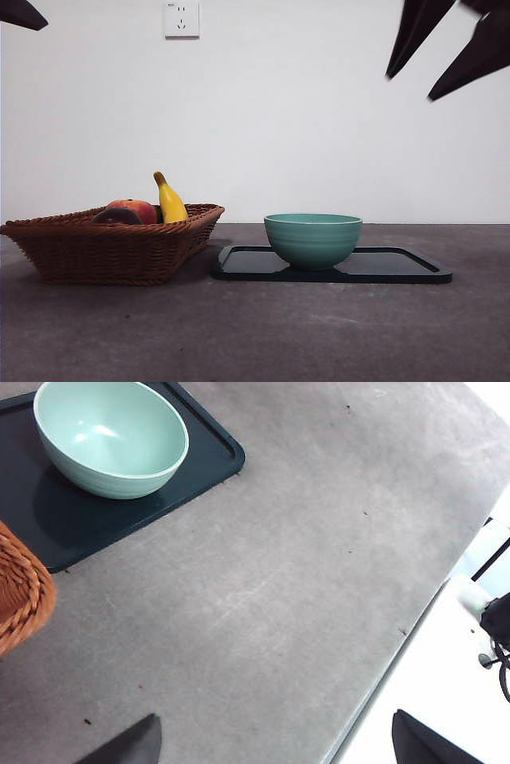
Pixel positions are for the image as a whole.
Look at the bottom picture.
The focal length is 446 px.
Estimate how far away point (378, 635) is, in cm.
46.3
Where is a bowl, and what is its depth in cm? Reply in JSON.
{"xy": [111, 434], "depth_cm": 42.7}
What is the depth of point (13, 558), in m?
0.28
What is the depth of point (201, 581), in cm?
40.4
